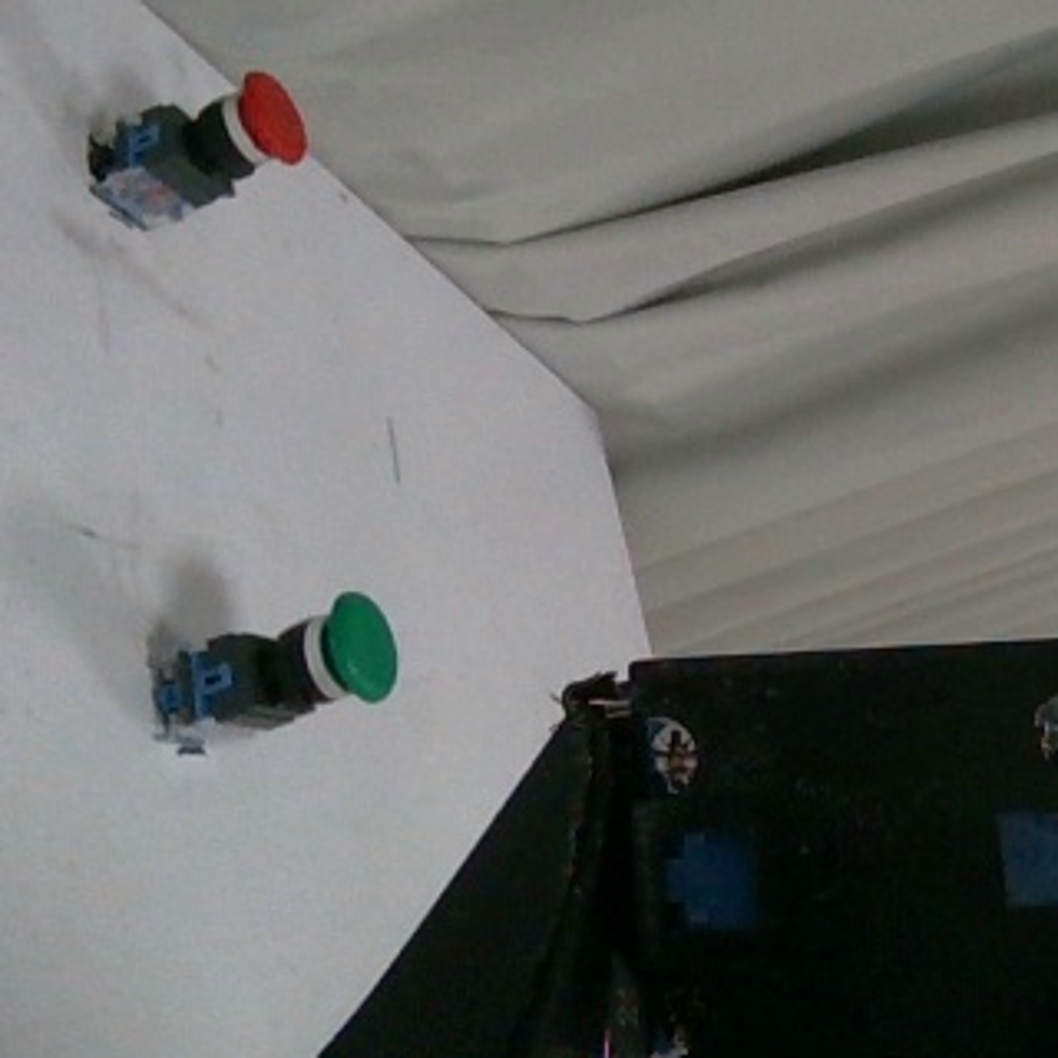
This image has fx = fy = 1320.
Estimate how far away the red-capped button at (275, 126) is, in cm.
48.0
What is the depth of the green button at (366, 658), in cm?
44.8
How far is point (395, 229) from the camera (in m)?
0.768
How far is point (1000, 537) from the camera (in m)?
1.332
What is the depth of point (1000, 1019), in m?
0.084
